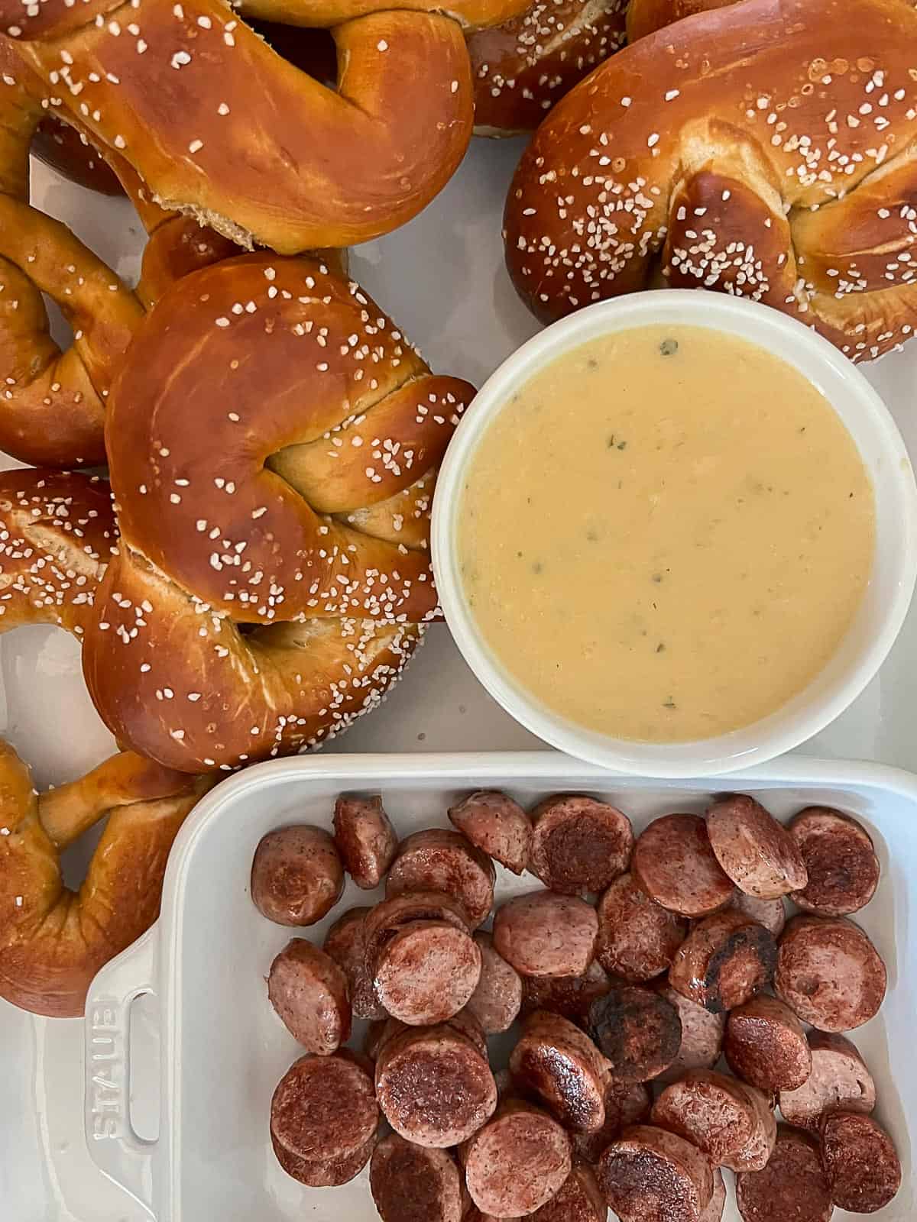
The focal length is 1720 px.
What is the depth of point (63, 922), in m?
0.46
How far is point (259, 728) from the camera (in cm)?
42.9
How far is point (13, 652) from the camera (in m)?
0.47
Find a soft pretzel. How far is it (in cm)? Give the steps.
Position in the image: (263, 515)
Opposite edges: (212, 767), (311, 262)
Apparent span = sqrt((311 - 212)^2 + (767 - 262)^2) = 515 px
Real span ≈ 12.4 cm
Depth = focal length * real span / apparent span = 1720 * 12.4 / 515 = 41.4 cm
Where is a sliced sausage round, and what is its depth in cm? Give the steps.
Position in the image: (323, 1116)
Opposite edges: (305, 1182), (341, 1052)
Apparent span = sqrt((341 - 305)^2 + (1182 - 1052)^2) = 135 px
Real span ≈ 3.4 cm
Depth = focal length * real span / apparent span = 1720 * 3.4 / 135 = 43.3 cm
